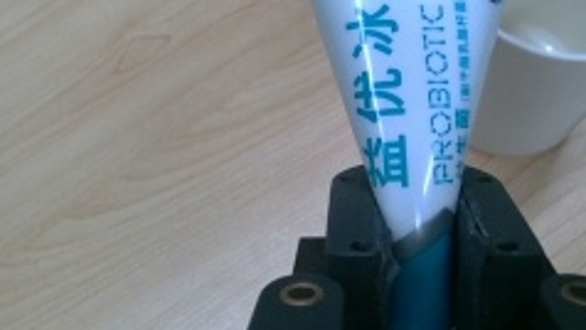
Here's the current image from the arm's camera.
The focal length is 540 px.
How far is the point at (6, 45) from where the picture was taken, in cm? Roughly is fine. 29 centimeters
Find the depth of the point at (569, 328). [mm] 60 millimeters
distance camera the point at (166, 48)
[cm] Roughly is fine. 28 centimeters
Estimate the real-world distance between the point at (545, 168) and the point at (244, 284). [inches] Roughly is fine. 6 inches
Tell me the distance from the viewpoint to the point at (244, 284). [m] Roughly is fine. 0.23 meters
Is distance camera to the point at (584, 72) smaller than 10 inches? Yes
